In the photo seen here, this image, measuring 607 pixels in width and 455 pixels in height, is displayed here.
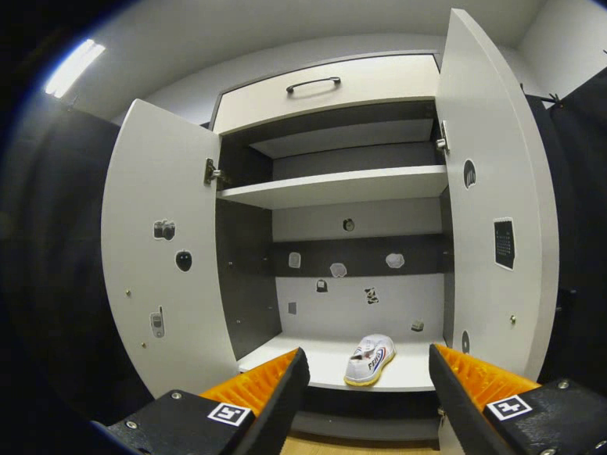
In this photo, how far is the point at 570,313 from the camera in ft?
1.461

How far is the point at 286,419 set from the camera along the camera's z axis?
3.40 inches

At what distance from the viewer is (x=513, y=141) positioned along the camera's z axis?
0.374 ft

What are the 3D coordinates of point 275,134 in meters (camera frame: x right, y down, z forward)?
(-0.075, -0.248, 0.557)

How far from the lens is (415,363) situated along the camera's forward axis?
44.2cm

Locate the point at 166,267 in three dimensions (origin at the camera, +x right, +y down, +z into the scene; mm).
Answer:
(-236, 71, 373)

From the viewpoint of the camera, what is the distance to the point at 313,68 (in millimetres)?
459

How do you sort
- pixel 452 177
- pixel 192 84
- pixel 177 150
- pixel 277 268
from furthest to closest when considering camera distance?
pixel 192 84, pixel 277 268, pixel 177 150, pixel 452 177

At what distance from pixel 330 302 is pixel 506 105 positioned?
0.707 meters

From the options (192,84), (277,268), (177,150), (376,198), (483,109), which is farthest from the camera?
(192,84)

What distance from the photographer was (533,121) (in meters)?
0.095

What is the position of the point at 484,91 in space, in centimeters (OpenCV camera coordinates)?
(14.1, -13.6, 13.9)

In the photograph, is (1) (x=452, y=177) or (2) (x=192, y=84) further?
(2) (x=192, y=84)

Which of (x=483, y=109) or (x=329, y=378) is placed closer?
(x=483, y=109)

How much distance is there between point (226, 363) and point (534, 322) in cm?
55.6

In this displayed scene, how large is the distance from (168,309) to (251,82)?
583 mm

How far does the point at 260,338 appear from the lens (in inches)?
25.22

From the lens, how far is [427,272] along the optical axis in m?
0.619

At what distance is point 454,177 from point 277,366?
0.340 metres

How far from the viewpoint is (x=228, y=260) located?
1.855 feet

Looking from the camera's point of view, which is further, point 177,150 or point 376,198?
point 376,198

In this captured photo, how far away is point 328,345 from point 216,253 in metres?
0.416

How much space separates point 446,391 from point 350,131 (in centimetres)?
59.6
